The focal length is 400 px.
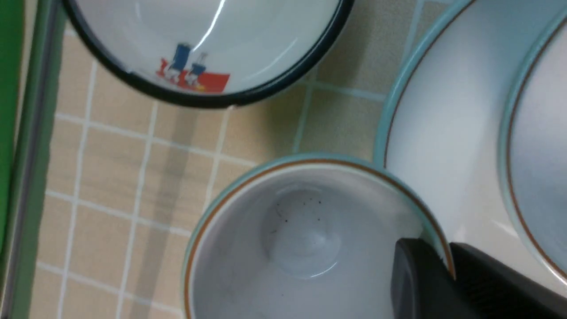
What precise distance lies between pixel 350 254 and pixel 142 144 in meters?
0.121

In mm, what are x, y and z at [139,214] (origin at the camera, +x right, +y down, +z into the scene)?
(-76, 26, 210)

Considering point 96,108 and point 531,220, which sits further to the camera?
point 96,108

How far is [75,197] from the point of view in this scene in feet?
0.713

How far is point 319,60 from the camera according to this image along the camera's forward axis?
0.134m

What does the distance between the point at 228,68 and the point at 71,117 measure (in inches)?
4.26

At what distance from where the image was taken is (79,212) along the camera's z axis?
0.715 ft

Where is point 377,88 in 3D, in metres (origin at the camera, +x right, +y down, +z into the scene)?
(0.041, -0.033, 0.177)

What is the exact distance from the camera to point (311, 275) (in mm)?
149

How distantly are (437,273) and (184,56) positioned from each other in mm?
122

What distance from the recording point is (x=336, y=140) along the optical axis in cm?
18.3

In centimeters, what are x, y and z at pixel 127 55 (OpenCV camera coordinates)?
(-5.9, -4.1, 15.2)

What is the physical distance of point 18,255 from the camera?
0.230 meters

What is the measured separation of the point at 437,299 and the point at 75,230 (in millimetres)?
199

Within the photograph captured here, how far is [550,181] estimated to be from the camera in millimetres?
161

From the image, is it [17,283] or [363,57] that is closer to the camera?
[363,57]

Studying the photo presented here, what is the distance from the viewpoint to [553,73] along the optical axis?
6.08 inches

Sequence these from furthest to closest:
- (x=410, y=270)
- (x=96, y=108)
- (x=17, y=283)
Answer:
(x=17, y=283) → (x=96, y=108) → (x=410, y=270)

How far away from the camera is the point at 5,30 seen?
8.18 inches

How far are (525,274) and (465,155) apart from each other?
55mm

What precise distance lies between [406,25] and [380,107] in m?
0.036

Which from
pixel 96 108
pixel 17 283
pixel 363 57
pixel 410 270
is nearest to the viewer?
pixel 410 270

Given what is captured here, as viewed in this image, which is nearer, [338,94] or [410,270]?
[410,270]
